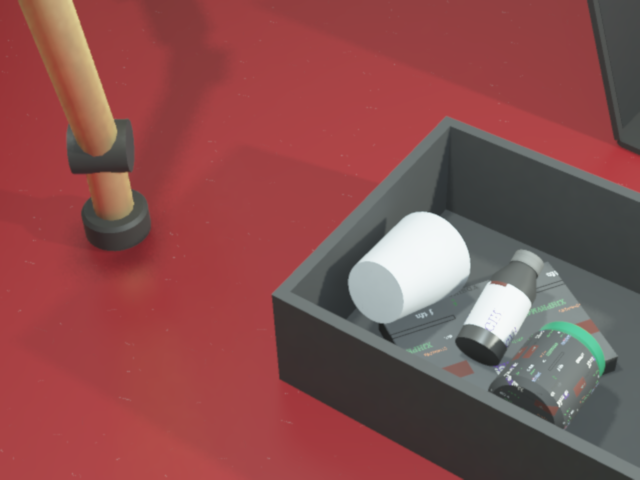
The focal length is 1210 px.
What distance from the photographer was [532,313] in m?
1.17

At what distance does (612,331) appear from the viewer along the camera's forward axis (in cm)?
118.3

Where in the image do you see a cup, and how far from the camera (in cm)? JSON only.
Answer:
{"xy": [410, 268], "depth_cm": 110.3}

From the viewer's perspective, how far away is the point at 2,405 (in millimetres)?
1148

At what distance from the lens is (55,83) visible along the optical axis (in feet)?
3.58

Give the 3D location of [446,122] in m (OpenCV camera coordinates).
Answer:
(0.130, -0.120, 1.237)

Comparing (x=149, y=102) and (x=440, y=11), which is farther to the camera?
(x=440, y=11)

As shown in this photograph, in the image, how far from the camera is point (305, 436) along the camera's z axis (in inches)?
43.71

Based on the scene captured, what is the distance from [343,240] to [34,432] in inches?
13.33

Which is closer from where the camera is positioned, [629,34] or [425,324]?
[425,324]

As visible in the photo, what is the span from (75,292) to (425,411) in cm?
41.3

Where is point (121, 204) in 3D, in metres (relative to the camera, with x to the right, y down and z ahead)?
(-0.208, -0.037, 1.264)

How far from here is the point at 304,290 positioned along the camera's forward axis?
3.608 feet

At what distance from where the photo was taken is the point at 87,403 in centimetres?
114.6

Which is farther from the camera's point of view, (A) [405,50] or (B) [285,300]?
(A) [405,50]

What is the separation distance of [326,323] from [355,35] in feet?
2.00

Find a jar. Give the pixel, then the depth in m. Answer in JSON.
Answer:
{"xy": [552, 373], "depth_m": 1.023}

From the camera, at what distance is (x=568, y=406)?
1019 mm

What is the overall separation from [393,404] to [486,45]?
626mm
